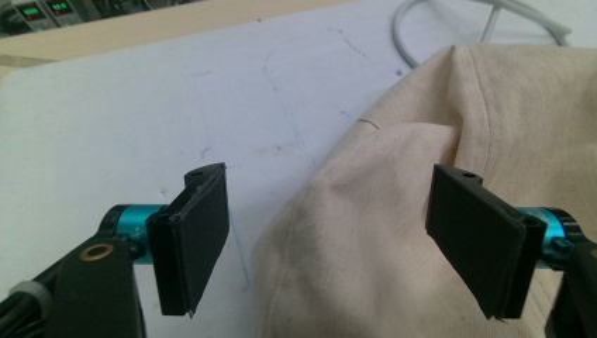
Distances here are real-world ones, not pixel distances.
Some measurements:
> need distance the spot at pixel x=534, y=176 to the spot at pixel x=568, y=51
About 0.061m apart.
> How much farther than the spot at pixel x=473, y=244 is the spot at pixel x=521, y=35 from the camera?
Depth difference is 0.172m.
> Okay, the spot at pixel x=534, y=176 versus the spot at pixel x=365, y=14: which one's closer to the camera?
The spot at pixel x=534, y=176, by the look of it.
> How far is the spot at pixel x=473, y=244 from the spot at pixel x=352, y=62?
The distance is about 0.184m.
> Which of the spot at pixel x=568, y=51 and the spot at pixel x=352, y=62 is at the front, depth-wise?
The spot at pixel x=568, y=51 sits closer.
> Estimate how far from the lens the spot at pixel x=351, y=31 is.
0.251m or so.
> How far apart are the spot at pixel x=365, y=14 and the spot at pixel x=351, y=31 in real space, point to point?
The distance is about 0.027m.
